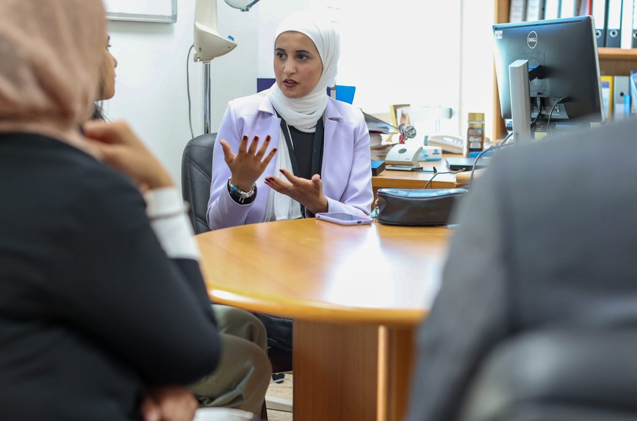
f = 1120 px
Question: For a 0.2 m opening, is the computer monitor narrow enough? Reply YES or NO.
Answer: NO

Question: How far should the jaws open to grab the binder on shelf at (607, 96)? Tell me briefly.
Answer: Close to 0.04 m.

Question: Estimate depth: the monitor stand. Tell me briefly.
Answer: The depth is 3.38 m.

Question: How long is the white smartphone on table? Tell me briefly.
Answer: That's around 0.15 m.

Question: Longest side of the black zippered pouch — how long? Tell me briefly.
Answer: around 0.23 m

